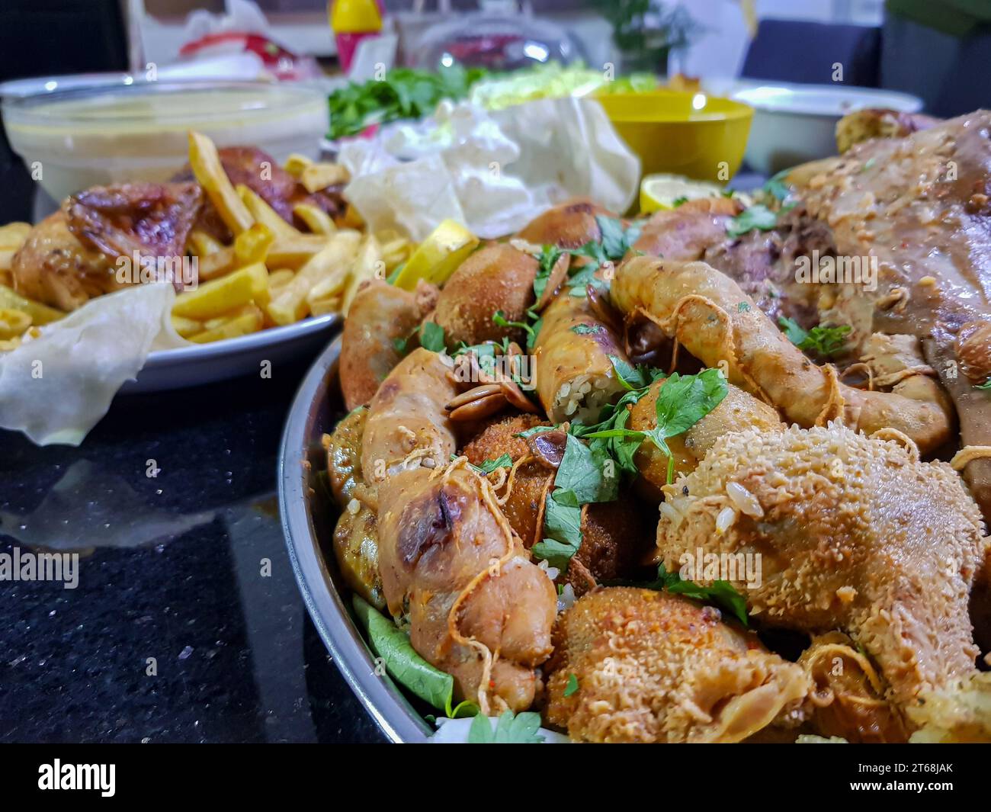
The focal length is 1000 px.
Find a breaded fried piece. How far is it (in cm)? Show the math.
Pixel: (664, 672)
Edge pixels: (553, 656), (806, 692)
Size in the image = √((806 - 553)² + (692 - 656)²) = 256 px
Real size ≈ 8.2 cm
Distance from the camera = focal length × real size / size in the image = 1000 × 8.2 / 256 = 32.0 cm
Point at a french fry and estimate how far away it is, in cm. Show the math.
Pixel: (217, 184)
Edge pixels: (189, 131), (243, 230)
Size in the image = √((243 - 189)² + (230 - 131)²) = 113 px
Real size ≈ 6.7 cm
Distance from the camera = focal length × real size / size in the image = 1000 × 6.7 / 113 = 59.3 cm
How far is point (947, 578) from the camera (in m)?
0.326
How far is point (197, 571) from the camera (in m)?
0.434
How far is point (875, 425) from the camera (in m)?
0.371
